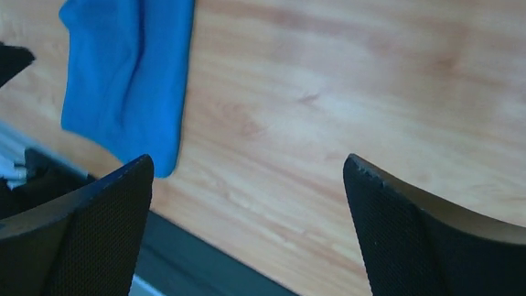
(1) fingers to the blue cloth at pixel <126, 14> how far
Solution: It measures 28.4 cm.
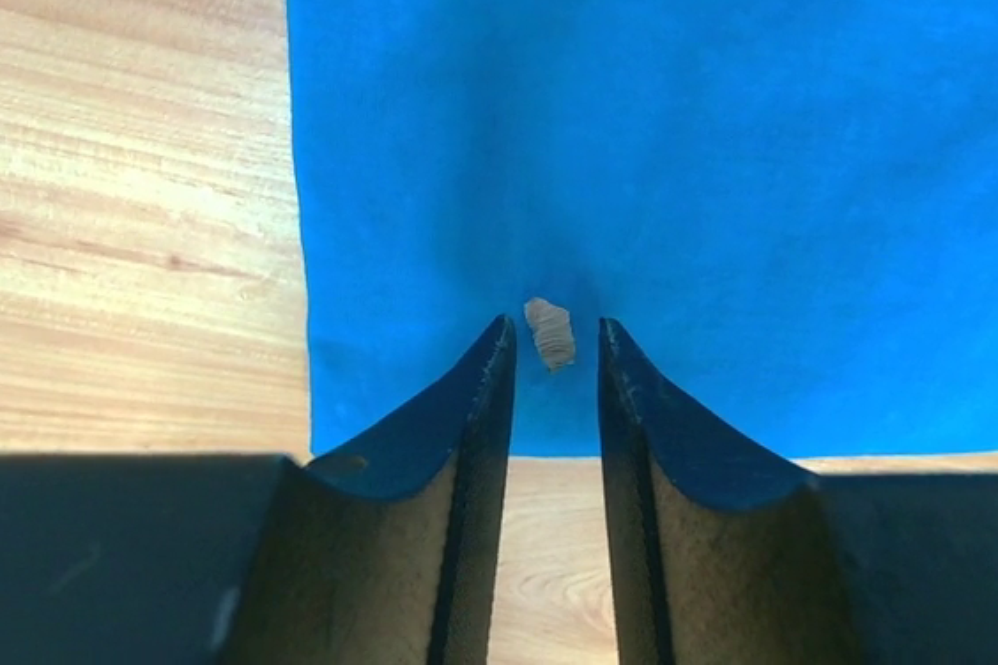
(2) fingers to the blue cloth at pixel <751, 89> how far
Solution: It measures 6.6 cm.
